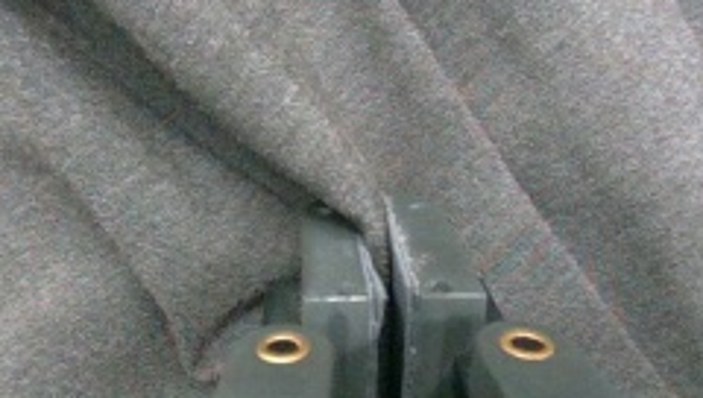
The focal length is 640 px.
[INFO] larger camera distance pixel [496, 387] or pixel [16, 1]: pixel [16, 1]
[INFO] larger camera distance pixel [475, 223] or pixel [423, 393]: pixel [475, 223]
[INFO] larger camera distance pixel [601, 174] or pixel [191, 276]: pixel [601, 174]
